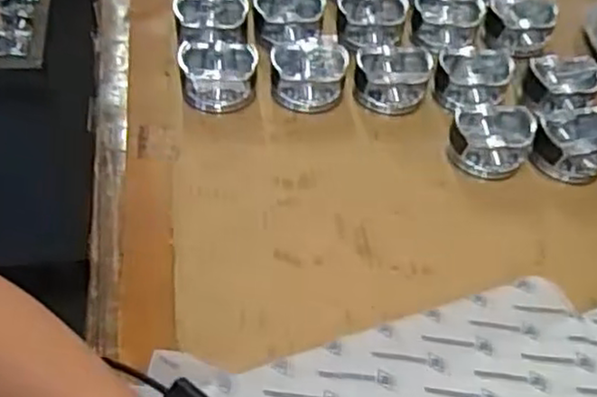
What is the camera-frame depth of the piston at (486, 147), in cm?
72.3
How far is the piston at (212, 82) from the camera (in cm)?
75.5
